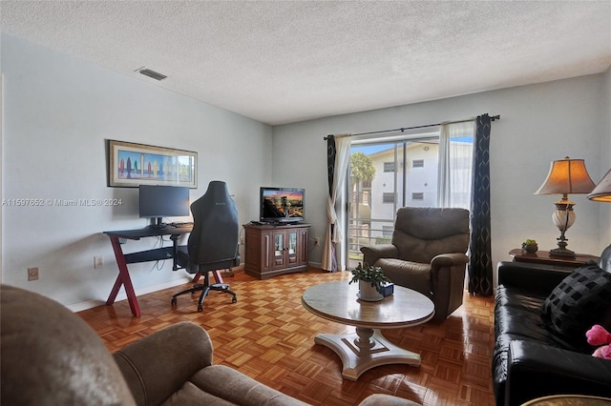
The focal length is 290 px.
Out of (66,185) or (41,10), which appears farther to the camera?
(66,185)

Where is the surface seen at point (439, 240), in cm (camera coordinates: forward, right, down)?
(300, 138, 39)

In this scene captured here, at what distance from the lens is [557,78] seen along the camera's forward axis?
3.00 meters

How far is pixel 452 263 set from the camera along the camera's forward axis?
7.89 ft

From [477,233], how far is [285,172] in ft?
9.80

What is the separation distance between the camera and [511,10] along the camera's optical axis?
6.36 feet

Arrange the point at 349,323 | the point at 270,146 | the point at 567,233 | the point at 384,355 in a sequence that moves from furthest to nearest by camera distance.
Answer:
the point at 270,146 → the point at 567,233 → the point at 384,355 → the point at 349,323

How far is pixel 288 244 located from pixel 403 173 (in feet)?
6.21

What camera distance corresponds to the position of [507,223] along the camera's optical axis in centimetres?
328

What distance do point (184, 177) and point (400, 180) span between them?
287 cm

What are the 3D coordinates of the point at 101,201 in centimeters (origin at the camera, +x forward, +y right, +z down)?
(291, -204, -1)

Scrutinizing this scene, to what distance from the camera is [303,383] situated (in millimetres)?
1666

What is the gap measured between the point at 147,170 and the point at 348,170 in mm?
2703

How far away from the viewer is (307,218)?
479 centimetres

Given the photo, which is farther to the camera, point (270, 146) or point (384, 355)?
point (270, 146)

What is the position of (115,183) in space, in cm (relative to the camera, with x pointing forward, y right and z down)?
(301, -196, -20)

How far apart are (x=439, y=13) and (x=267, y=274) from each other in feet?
10.8

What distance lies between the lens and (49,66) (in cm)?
254

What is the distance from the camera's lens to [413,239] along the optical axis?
3.15 meters

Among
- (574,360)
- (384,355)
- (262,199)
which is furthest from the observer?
(262,199)

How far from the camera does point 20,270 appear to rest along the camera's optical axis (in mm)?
2408

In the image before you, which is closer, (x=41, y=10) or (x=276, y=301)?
(x=41, y=10)

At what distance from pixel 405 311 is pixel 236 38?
2332mm
